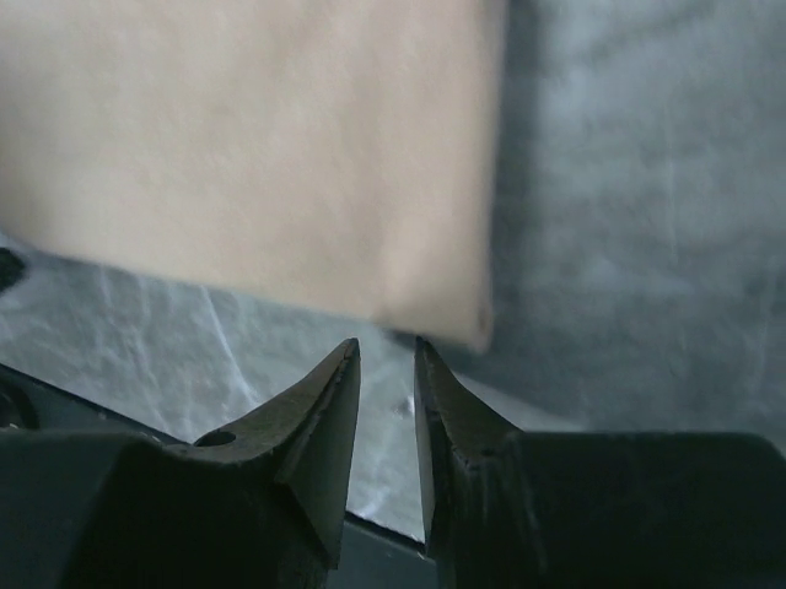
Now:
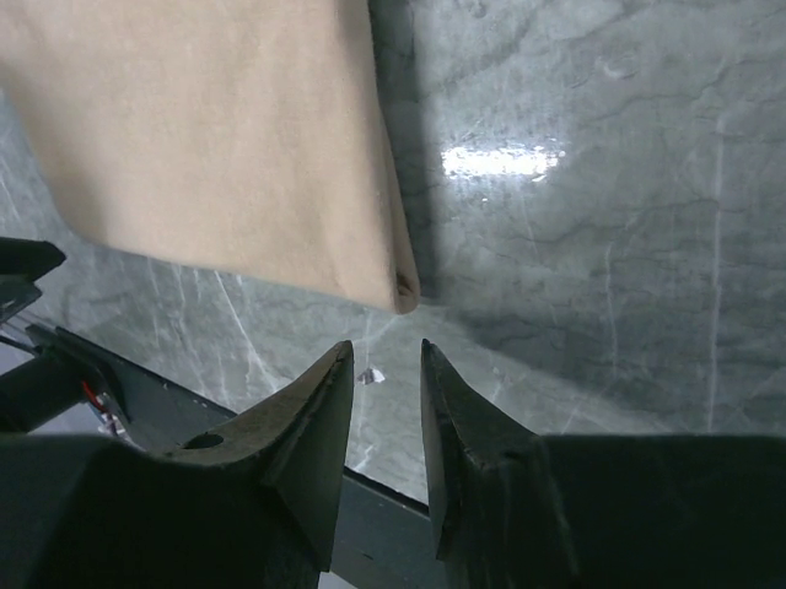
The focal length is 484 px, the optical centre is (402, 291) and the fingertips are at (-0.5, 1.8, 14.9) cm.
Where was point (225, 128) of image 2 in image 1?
[259, 117]
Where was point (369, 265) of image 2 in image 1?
[446, 291]
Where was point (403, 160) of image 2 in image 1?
[508, 146]
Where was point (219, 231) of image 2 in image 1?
[227, 242]
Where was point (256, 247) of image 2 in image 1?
[279, 263]
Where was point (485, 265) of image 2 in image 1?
[599, 278]
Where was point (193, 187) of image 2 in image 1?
[196, 186]
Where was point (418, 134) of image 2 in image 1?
[536, 116]
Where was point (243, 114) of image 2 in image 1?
[292, 102]
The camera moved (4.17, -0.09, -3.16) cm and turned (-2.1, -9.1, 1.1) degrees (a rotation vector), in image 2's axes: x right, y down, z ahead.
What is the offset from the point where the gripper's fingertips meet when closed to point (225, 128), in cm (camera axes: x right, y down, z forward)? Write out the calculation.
Match in image 1: (259, 117)
Lens distortion: small
Without the rotation = (259, 117) rotated by (2.1, 9.1, -1.1) degrees = (335, 105)
Shift in x = 335 − 225 = 110 px
Pixels from centre = 335 − 402 = -67 px
Depth = (focal length × move right − pixels from centre × move ahead) ÷ shift = (484 × 4.17 − (-67) × (-3.16)) ÷ 110 = (2018.28 − 211.72) ÷ 110 = 1806.56 ÷ 110 = 16.4 cm
Right of the camera = (x − centre x) × depth ÷ focal length = (225 − 402) × 16.4 ÷ 484 = -6.0 cm
Down from the camera = (y − centre y) × depth ÷ focal length = (128 − 291) × 16.4 ÷ 484 = -5.5 cm
From the fingertips = (right, down, depth) − fingertips = (-6.0, -5.5, 16.4) − (-0.5, 1.8, 14.9) = (-5.5, -7.3, 1.5) cm
Between the fingers? no
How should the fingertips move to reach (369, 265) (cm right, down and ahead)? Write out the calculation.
Match in image 1: (446, 291)
Lens distortion: small
Without the rotation = (446, 291) rotated by (2.1, 9.1, -1.1) degrees = (525, 271)
Shift in x = 525 − 369 = 156 px
Pixels from centre = 525 − 402 = 123 px
Depth = (focal length × move right − pixels from centre × move ahead) ÷ shift = (484 × 4.17 − 123 × (-3.16)) ÷ 156 = (2018.28 − (-388.68)) ÷ 156 = 2406.96 ÷ 156 = 15.4 cm
Right of the camera = (x − centre x) × depth ÷ focal length = (369 − 402) × 15.4 ÷ 484 = -1.1 cm
Down from the camera = (y − centre y) × depth ÷ focal length = (265 − 291) × 15.4 ÷ 484 = -0.8 cm
From the fingertips = (right, down, depth) − fingertips = (-1.1, -0.8, 15.4) − (-0.5, 1.8, 14.9) = (-0.6, -2.6, 0.5) cm
Between the fingers? no
